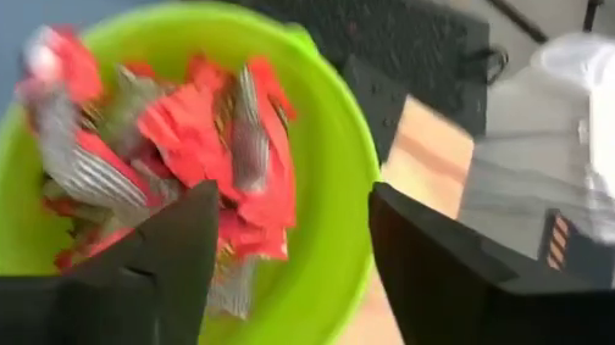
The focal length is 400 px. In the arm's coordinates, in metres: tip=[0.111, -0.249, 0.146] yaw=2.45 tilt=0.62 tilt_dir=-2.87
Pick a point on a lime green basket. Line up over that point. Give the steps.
Lime green basket: at (308, 289)
Spot straight below the gripper: (242, 190)
Error right in the picture ~ 0.038 m
Error up in the picture ~ -0.045 m
Picture right, in the arm's axes = (cos(yaw), sin(yaw)) = (cos(2.45), sin(2.45)) = (-0.770, 0.638)
Picture up, in the arm's axes = (-sin(yaw), cos(yaw)) = (-0.638, -0.770)
Move = error right * picture right + error up * picture up = 0.038 * (-0.770, 0.638) + (-0.045) * (-0.638, -0.770) = (-0.001, 0.059) m
Goal = tip + move = (0.111, -0.249) + (-0.001, 0.059) = (0.110, -0.190) m
Length of the move = sqrt((-0.001)**2 + 0.059**2) = 0.059 m
Lined up to begin with (within 0.02 m)? 0.059 >= 0.02, so no
